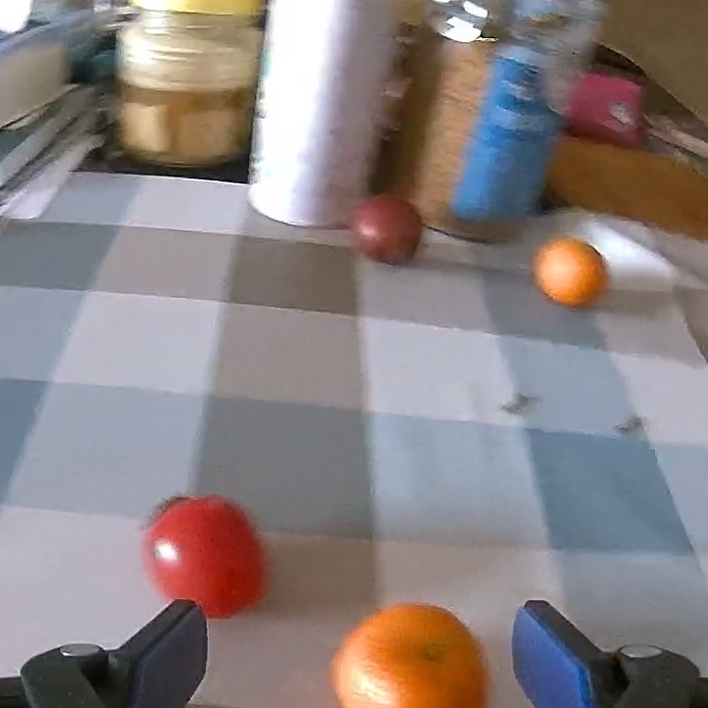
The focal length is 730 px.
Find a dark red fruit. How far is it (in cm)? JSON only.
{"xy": [386, 227], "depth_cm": 36.1}
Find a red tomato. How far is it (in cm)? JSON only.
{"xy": [205, 556], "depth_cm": 20.2}
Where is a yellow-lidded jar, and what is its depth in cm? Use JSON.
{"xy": [188, 80], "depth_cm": 38.3}
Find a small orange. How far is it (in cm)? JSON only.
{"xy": [571, 272], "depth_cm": 37.0}
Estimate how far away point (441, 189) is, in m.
0.396
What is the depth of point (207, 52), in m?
0.376
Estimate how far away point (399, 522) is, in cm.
25.7
